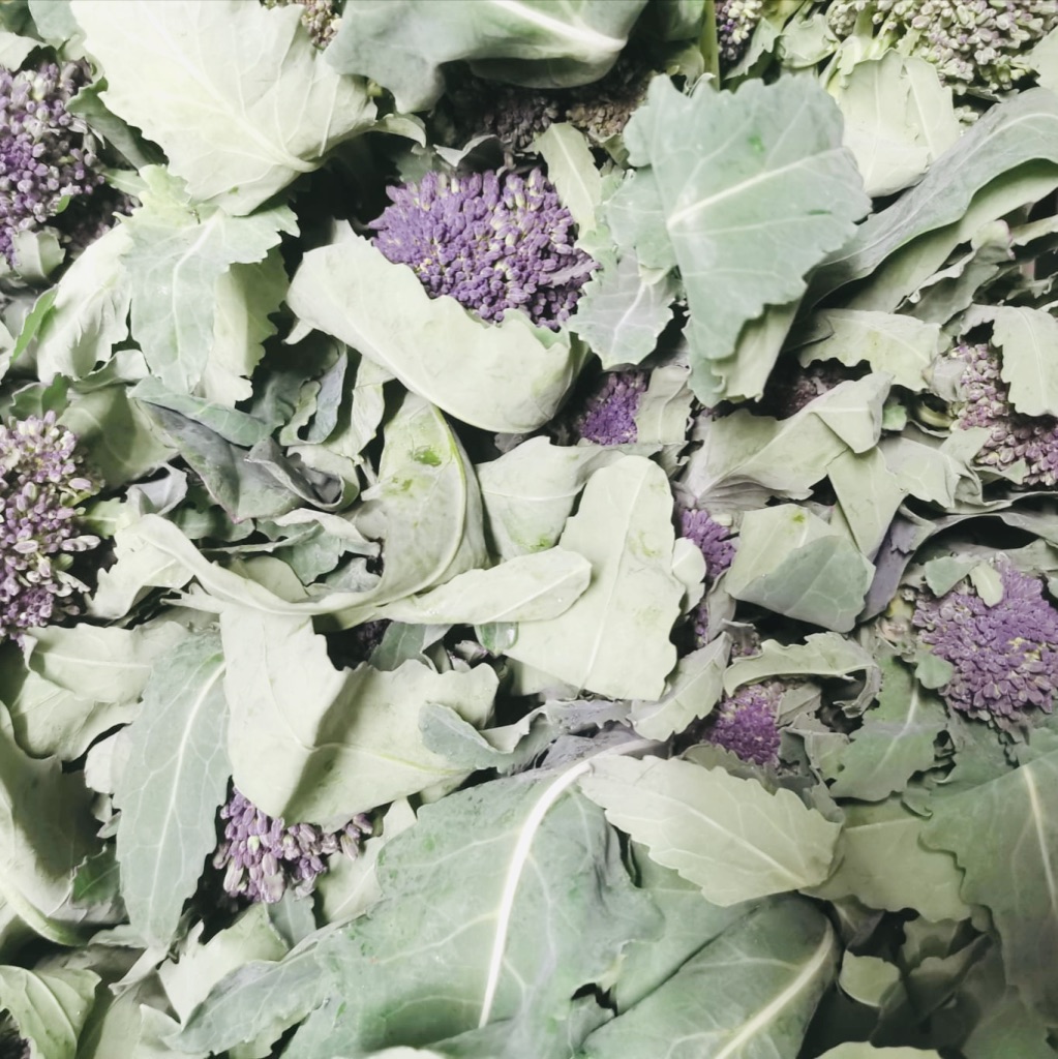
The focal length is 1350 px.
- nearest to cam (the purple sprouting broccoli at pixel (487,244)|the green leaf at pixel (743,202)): the green leaf
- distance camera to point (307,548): 367 millimetres
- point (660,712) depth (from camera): 350 millimetres
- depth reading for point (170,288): 344 millimetres
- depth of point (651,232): 314 millimetres
